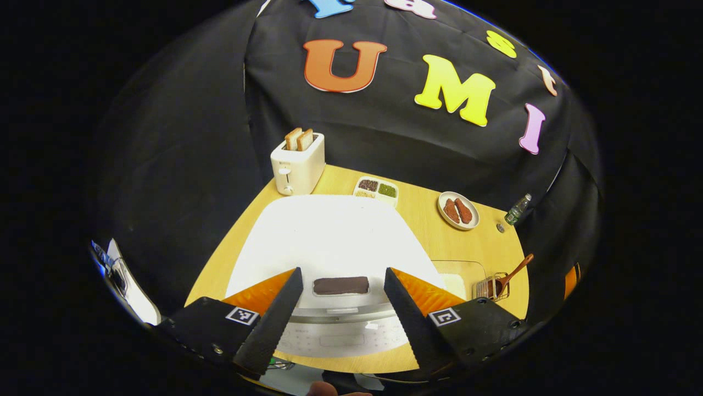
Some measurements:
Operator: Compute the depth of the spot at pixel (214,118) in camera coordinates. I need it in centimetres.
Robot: 45.1 centimetres.
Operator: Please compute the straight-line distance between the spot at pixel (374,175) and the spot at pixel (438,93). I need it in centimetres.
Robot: 48.4 centimetres.
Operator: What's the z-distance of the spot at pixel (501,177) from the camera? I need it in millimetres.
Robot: 667 millimetres.
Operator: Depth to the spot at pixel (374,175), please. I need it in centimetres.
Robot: 76.9 centimetres.
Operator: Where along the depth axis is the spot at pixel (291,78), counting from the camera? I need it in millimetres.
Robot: 502 millimetres.
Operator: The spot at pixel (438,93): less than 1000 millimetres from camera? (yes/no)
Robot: Yes.
